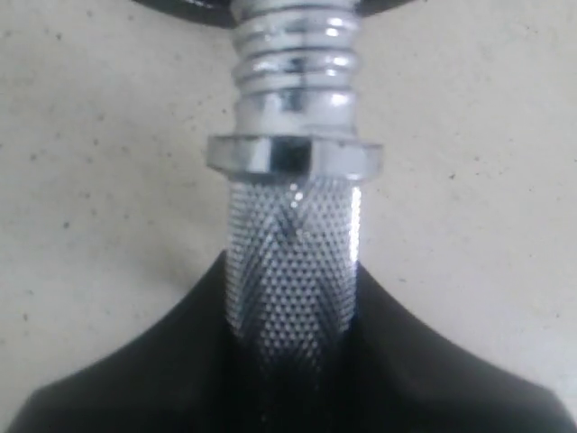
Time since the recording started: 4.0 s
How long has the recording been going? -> 4.0 s
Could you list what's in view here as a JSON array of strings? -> ["silver metal bar", "black curved object", "dark gripper fingers", "pale speckled surface"]
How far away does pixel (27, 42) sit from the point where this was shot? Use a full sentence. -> Pixel (27, 42) appears at a camera distance of 4.3 inches.
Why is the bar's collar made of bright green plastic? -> The collar isn't green plastic; it's shiny, silver-coloured metal.
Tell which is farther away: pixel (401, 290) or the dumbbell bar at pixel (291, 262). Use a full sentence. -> Ranking pixel (401, 290) and the dumbbell bar at pixel (291, 262) by depth, the farther comes out as pixel (401, 290).
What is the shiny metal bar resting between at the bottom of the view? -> The textured end of the bar is between the two dark gripper fingers.
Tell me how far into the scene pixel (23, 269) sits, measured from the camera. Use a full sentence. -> The range from the camera to pixel (23, 269) is 4.4 inches.
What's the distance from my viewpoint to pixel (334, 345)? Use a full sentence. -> The camera is separated from pixel (334, 345) by 3.4 inches.
